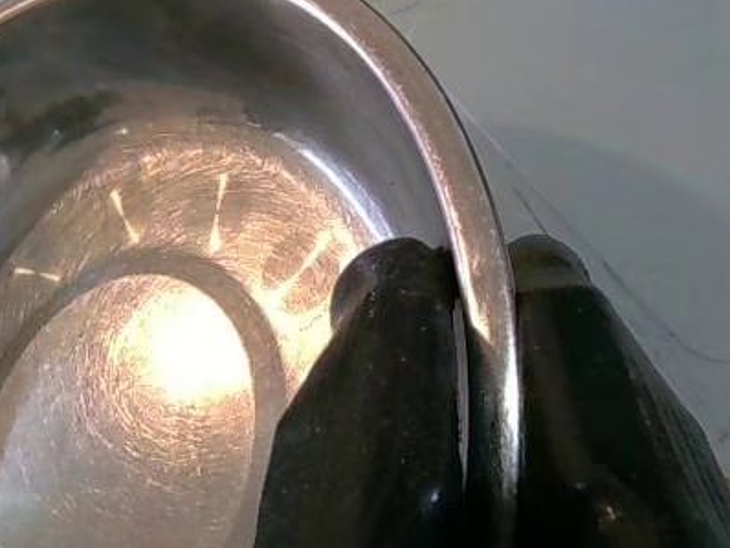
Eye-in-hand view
what's the gap in depth from the point at (351, 83) to the point at (248, 259)
Reply in plain English.
Answer: Compared with the point at (351, 83), the point at (248, 259) is farther from the lens by 0.032 m.
what's the gap in depth from the point at (712, 372) to the point at (44, 387)
Reply in plain English.
Answer: Compared with the point at (712, 372), the point at (44, 387) is farther from the lens by 0.038 m.
what's the gap in depth from the point at (254, 6) to the point at (686, 92)
Reply in plain English.
Answer: Compared with the point at (254, 6), the point at (686, 92) is farther from the lens by 0.020 m.
How far away does the point at (6, 402) sit from the point where this was shot? Reply in plain English.
Answer: The point at (6, 402) lies at roughly 0.153 m from the camera.
